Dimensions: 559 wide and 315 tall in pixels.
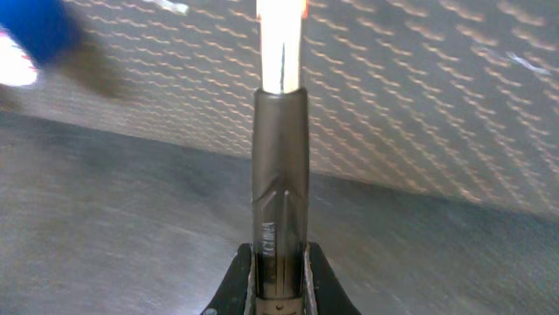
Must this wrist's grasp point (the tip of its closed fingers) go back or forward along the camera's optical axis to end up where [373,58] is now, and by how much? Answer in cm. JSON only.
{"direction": "forward", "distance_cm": 9.2}

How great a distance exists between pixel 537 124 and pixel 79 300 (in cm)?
44.7

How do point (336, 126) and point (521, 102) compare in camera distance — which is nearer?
point (521, 102)

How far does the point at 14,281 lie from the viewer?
1.044ft

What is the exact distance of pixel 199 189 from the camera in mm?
339

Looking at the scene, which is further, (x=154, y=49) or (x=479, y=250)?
(x=479, y=250)

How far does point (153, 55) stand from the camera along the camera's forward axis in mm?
237

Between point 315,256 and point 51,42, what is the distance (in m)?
0.292

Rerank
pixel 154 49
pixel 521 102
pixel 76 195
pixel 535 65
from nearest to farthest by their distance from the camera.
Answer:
pixel 535 65, pixel 521 102, pixel 154 49, pixel 76 195

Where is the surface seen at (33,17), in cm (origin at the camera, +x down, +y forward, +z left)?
(-11.4, 22.6, 19.4)

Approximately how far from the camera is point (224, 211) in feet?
1.062

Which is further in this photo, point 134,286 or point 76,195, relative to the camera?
point 76,195

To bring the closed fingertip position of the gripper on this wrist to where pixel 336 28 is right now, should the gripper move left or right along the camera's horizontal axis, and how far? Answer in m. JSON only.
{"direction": "right", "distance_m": 0.036}

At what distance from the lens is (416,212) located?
29.8 centimetres

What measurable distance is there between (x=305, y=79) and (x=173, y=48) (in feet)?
0.351

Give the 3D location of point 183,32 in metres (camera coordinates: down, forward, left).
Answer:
(-0.094, 0.209, 0.069)

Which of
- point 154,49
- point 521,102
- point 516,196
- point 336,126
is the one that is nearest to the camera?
point 521,102

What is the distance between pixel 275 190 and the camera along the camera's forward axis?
84 mm

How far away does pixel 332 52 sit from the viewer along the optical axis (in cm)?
19.5

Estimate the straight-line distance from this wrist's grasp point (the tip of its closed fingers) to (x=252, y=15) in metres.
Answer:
0.151

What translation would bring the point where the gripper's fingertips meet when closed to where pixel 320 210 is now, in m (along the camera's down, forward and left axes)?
(0.024, 0.212, -0.046)

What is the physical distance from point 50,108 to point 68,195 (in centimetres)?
11.9

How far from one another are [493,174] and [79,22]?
387 millimetres

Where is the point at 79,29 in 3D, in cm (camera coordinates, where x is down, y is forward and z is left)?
(-10.7, 23.2, 16.2)

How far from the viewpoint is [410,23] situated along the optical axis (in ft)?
0.540

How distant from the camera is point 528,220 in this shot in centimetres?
28.2

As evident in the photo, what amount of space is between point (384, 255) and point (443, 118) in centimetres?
14.4
